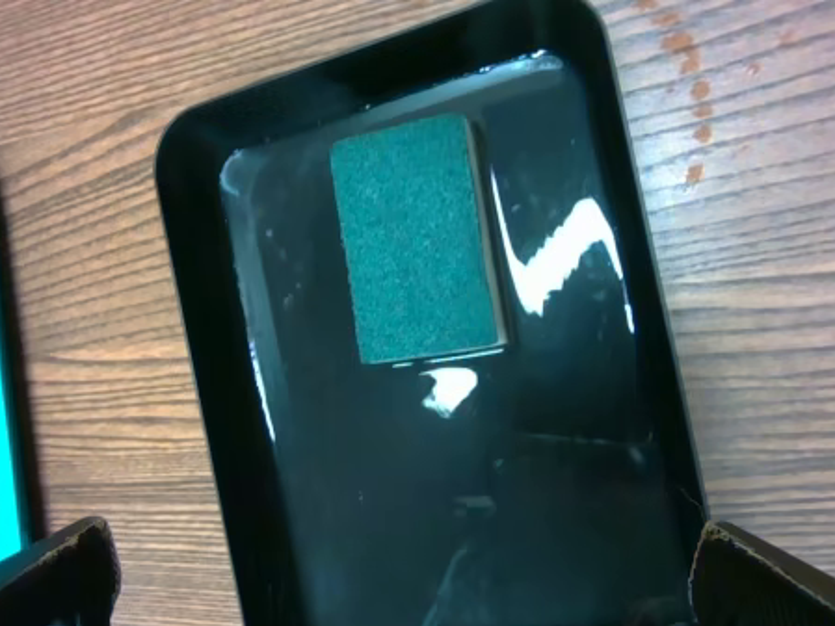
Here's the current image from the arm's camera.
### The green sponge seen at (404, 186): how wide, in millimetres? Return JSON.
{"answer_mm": 56}

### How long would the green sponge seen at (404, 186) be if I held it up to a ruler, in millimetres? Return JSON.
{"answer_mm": 89}

